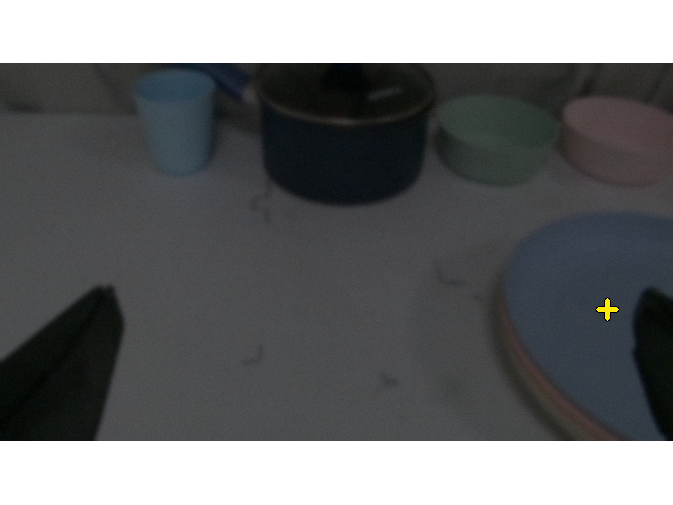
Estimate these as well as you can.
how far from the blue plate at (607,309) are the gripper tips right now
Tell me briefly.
Measured at the fingertips, my distance to the blue plate at (607,309) is 41.4cm.

